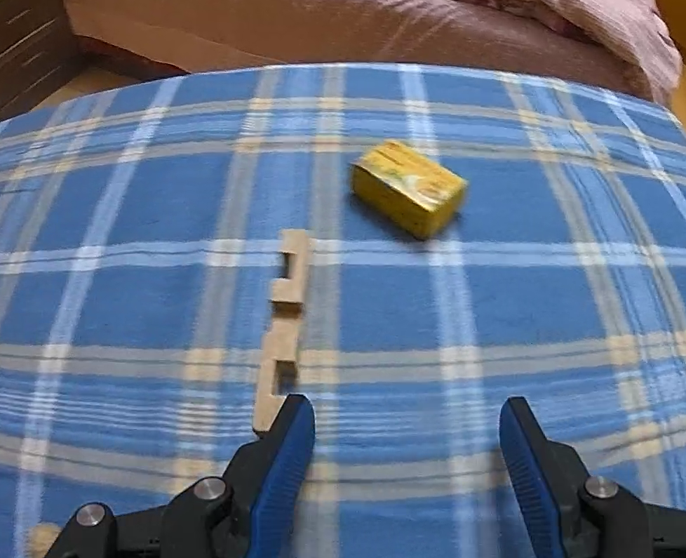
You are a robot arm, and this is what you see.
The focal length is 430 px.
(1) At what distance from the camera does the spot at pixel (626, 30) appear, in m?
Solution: 0.475 m.
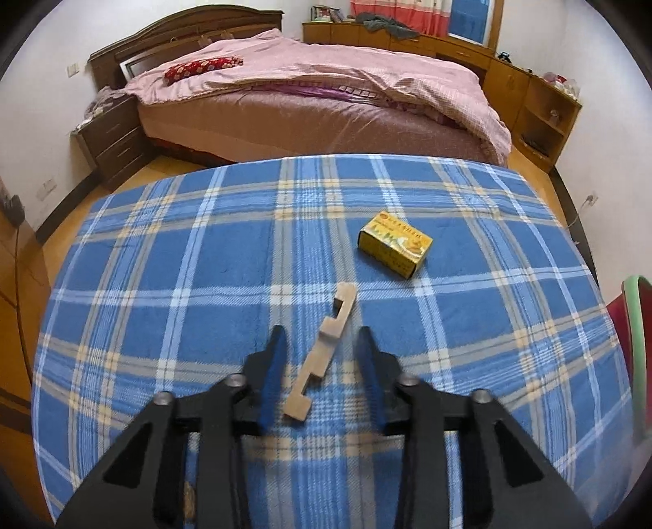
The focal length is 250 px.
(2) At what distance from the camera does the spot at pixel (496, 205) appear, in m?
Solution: 0.198 m.
